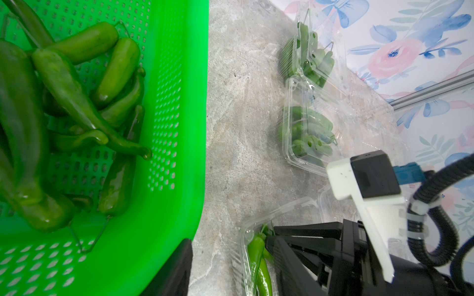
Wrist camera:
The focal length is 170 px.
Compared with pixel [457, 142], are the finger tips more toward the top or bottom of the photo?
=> Bottom
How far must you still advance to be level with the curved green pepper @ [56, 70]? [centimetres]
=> 6.7 centimetres
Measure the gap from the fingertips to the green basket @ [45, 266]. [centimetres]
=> 11.7 centimetres
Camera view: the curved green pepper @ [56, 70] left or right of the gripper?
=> Left
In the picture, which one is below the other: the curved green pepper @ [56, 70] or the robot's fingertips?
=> The robot's fingertips
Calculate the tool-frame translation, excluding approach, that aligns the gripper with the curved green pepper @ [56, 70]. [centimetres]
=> Left 12.6 centimetres; up 8.3 centimetres
